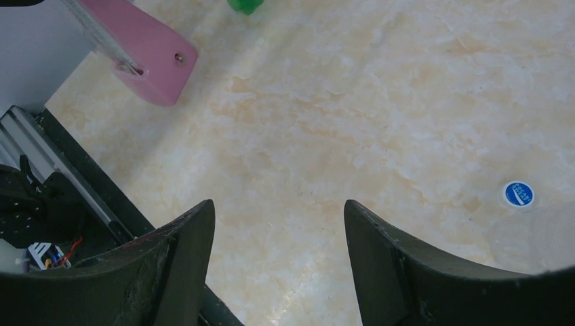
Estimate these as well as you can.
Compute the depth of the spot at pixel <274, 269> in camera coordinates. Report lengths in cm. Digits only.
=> 36.3
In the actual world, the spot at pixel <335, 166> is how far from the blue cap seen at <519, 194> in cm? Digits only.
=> 20.0
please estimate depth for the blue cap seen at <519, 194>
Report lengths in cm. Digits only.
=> 30.6
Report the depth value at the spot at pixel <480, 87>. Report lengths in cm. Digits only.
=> 36.2
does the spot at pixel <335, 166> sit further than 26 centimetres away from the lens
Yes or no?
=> Yes
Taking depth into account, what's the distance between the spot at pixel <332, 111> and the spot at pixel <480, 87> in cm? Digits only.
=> 18.5
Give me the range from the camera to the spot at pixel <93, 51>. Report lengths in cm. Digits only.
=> 56.0
